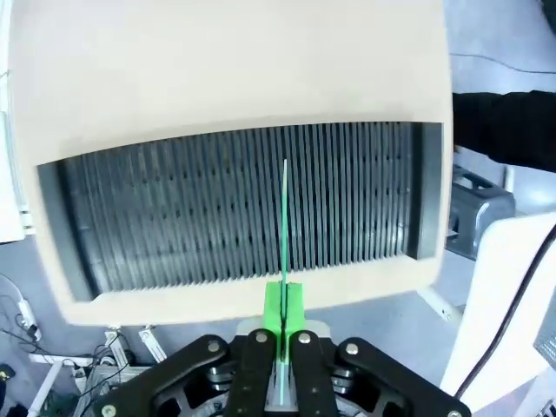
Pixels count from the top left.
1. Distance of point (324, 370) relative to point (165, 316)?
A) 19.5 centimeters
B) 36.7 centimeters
B)
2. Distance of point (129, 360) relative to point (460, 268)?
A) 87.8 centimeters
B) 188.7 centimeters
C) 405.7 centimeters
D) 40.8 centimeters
B)
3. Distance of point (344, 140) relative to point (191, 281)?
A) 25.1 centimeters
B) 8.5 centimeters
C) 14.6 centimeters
A)
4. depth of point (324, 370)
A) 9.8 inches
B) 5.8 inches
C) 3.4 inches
C)
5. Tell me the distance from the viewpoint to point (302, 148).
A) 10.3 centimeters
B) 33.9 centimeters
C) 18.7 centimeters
B)
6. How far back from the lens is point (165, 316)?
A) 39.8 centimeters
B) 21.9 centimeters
A)
